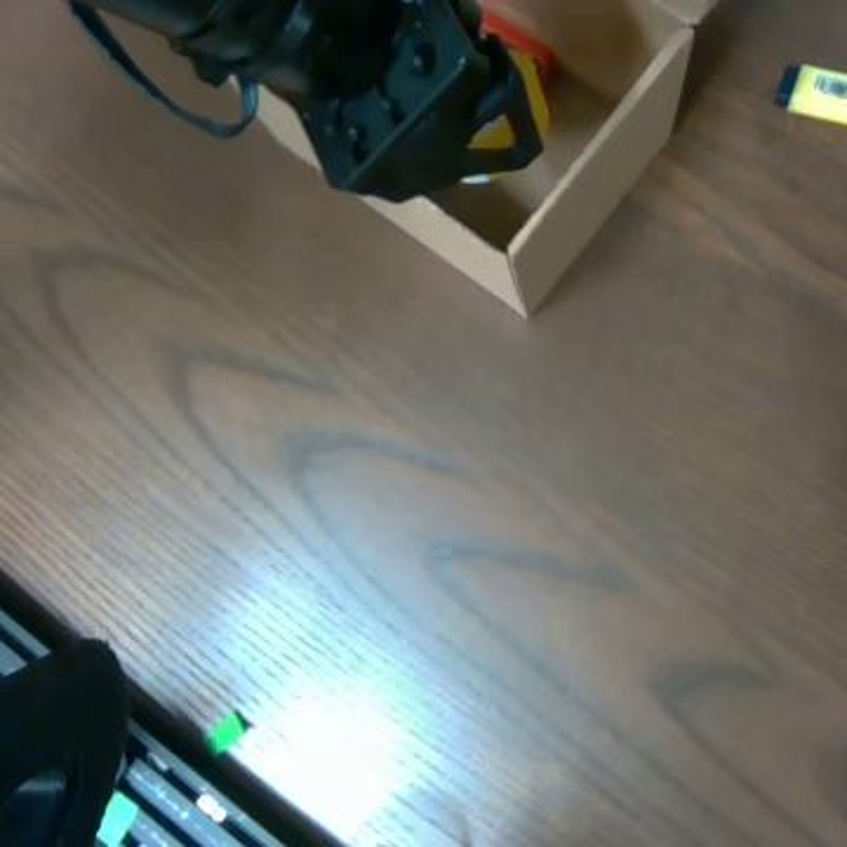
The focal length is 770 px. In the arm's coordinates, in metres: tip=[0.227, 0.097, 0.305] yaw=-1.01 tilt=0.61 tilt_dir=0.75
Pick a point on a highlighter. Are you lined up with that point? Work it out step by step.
Highlighter: pixel (843, 97)
Where the gripper would land if lowered straight down: (561, 589)
Offset right in the image ~ 0.154 m
Offset up in the image ~ 0.262 m
Image right, in the arm's axes = (cos(yaw), sin(yaw)) = (cos(-1.01), sin(-1.01)) = (0.532, -0.847)
Image up, in the arm's axes = (-sin(yaw), cos(yaw)) = (0.847, 0.532)
Move = offset right * image right + offset up * image up = 0.154 * (0.532, -0.847) + 0.262 * (0.847, 0.532) = (0.304, 0.009) m
Goal = tip + move = (0.227, 0.097) + (0.304, 0.009) = (0.531, 0.106) m
Length of the move = sqrt(0.304**2 + 0.009**2) = 0.304 m
Lined up (within 0.02 m)? 0.304 >= 0.02, so no
